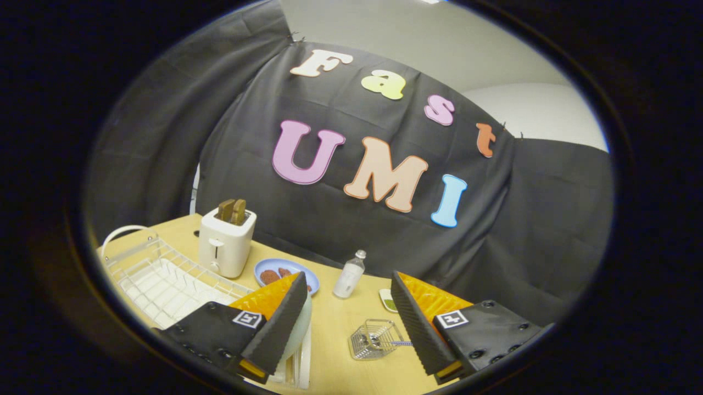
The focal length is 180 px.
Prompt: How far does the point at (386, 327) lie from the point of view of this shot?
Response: 38.8 centimetres

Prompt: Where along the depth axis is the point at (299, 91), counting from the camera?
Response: 71.1 centimetres

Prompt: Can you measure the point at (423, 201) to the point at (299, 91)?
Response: 89.6 centimetres

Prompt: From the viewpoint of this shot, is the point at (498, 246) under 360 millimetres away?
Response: No

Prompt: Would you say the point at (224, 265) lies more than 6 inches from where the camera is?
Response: Yes

